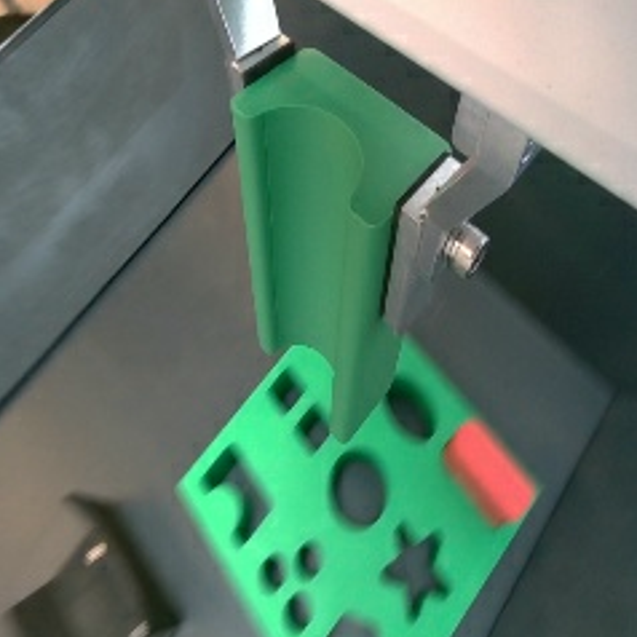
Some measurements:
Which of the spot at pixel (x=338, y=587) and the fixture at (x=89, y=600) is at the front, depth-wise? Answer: The spot at pixel (x=338, y=587)
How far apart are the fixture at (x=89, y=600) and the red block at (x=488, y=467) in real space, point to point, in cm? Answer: 38.3 cm
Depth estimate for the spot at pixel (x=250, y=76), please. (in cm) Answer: 13.7 cm
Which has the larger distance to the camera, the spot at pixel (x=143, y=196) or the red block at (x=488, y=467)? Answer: The spot at pixel (x=143, y=196)
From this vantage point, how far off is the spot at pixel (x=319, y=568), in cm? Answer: 35.7 cm
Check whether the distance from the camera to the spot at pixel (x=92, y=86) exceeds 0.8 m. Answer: Nope
